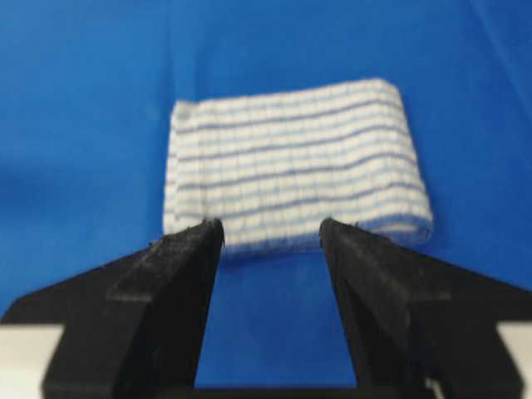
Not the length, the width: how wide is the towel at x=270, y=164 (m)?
About 0.187 m, judging by the image.
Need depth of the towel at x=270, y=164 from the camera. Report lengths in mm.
I'd say 404 mm.
